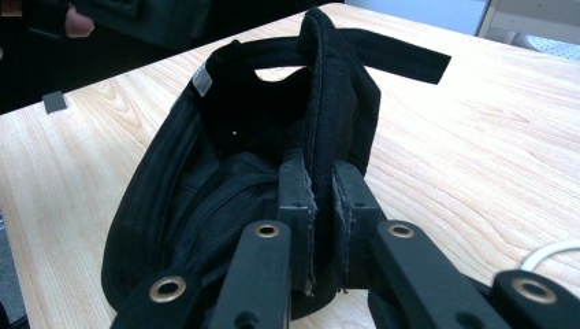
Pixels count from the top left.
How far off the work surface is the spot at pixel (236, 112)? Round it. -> 7 cm.
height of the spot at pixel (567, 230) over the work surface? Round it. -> 0 cm.
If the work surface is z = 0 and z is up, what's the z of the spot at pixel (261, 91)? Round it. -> 8 cm.
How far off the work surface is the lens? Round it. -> 18 cm.
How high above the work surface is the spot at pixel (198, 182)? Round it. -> 4 cm.
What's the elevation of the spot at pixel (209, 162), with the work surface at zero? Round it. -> 4 cm.
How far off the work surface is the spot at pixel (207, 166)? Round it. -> 4 cm.
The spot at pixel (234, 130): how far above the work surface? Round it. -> 5 cm.
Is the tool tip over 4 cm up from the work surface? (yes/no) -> Yes.
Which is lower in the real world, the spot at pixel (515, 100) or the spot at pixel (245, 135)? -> The spot at pixel (515, 100).
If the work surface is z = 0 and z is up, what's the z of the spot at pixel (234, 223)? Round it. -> 4 cm.
